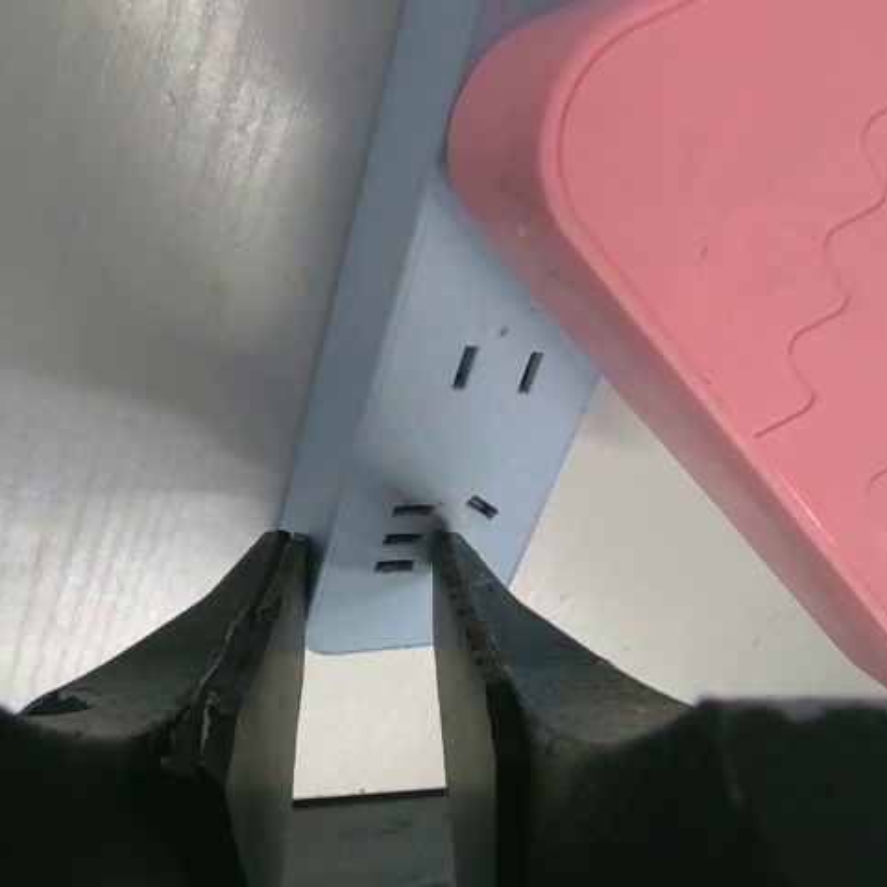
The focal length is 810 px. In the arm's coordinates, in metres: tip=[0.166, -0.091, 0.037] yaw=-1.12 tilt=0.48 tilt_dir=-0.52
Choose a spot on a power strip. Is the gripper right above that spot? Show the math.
Power strip: at (451, 383)
Going straight down, the gripper lands at: (357, 550)
Error right in the picture: about 0.017 m
Error up in the picture: about 0.034 m
Picture right, in the arm's axes = (cos(yaw), sin(yaw)) = (cos(-1.12), sin(-1.12)) = (0.436, -0.900)
Picture up, in the arm's axes = (-sin(yaw), cos(yaw)) = (0.900, 0.436)
Move = error right * picture right + error up * picture up = 0.017 * (0.436, -0.900) + 0.034 * (0.900, 0.436) = (0.038, 0.000) m
Target = tip + move = (0.166, -0.091) + (0.038, 0.000) = (0.204, -0.091) m
Distance to move = sqrt(0.038^2 + 0.000^2) = 0.038 m
Lined up (within 0.02 m)? 0.038 >= 0.02, so no
